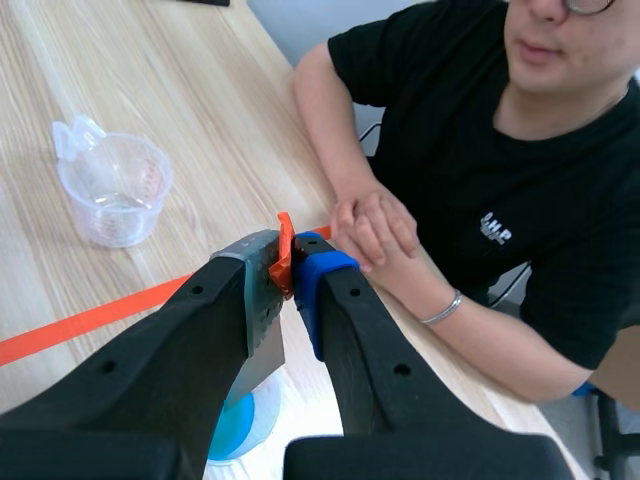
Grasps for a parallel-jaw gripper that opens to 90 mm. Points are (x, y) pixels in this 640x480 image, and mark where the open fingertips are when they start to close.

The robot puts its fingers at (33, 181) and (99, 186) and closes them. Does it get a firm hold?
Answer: Yes

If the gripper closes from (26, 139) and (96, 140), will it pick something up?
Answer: No

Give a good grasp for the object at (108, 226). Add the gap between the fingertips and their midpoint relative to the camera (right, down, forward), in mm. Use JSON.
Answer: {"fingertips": [[32, 205], [106, 202]], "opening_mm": 56, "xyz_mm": [-229, -31, 348]}

